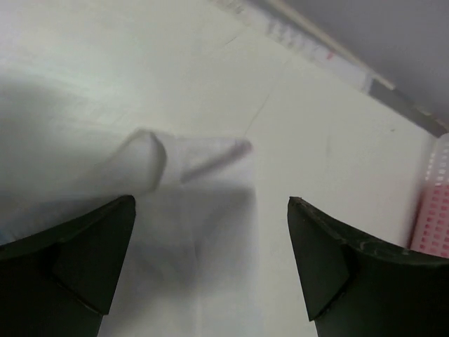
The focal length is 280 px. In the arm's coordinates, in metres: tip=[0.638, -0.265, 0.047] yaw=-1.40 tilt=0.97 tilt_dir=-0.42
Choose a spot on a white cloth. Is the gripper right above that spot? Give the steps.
White cloth: pixel (187, 280)
Where the gripper would land: (184, 194)
Offset right in the image ≈ 0.004 m
Offset up in the image ≈ -0.060 m
Image right, in the arm's axes = (cos(yaw), sin(yaw)) = (cos(-1.40), sin(-1.40)) = (0.170, -0.985)
Image up, in the arm's axes = (-sin(yaw), cos(yaw)) = (0.985, 0.170)
Move = offset right * image right + offset up * image up = 0.004 * (0.170, -0.985) + (-0.060) * (0.985, 0.170) = (-0.058, -0.014) m
New position = tip + move = (0.638, -0.265) + (-0.058, -0.014) = (0.580, -0.279) m
Distance to move = sqrt((-0.058)^2 + (-0.014)^2) = 0.060 m
Lined up (within 0.02 m)? 0.060 >= 0.02, so no
